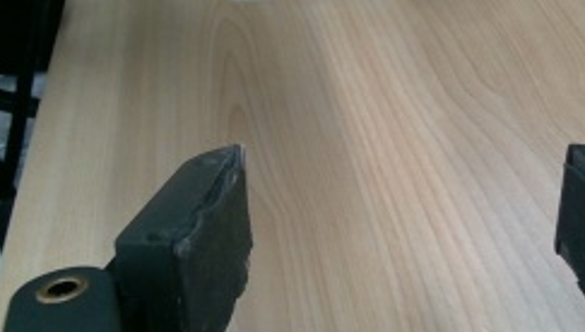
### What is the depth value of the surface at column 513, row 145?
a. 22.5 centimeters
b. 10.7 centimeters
a.

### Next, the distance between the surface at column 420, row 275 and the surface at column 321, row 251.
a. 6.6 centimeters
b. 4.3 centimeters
b.

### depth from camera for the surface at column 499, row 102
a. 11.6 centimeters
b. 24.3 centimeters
b.

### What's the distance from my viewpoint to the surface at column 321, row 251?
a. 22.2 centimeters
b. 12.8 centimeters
a.

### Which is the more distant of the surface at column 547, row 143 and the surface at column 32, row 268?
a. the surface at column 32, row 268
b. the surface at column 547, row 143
a.

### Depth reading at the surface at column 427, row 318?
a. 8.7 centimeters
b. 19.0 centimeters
b.

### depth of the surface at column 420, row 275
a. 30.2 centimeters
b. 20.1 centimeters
b.

